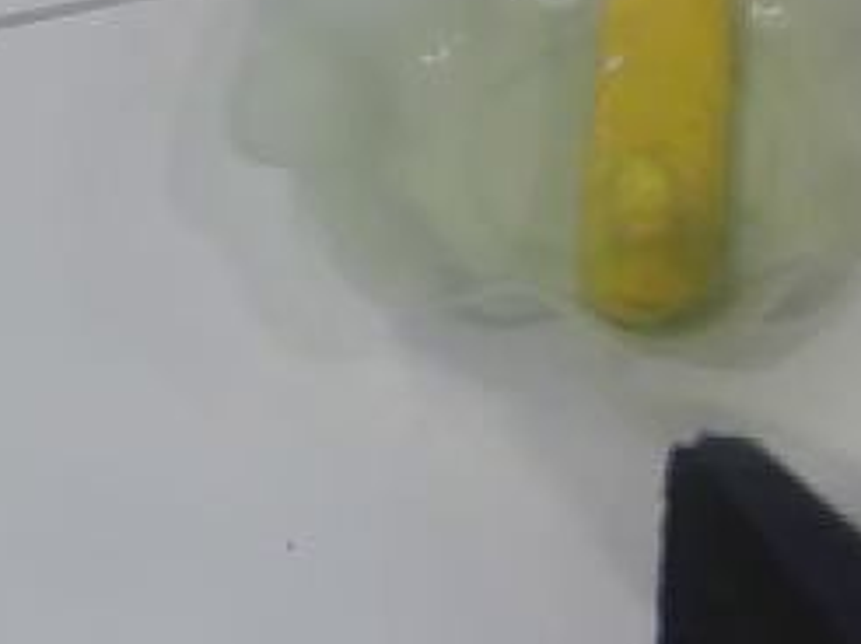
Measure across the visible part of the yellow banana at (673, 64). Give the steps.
True span: about 3.5 cm
Endpoints: (598, 62), (728, 67)
Span in pixels = sqrt((728 - 598)^2 + (67 - 62)^2) = 130 px
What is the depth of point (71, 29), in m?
0.595
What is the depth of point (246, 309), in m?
0.500
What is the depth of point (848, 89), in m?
0.503
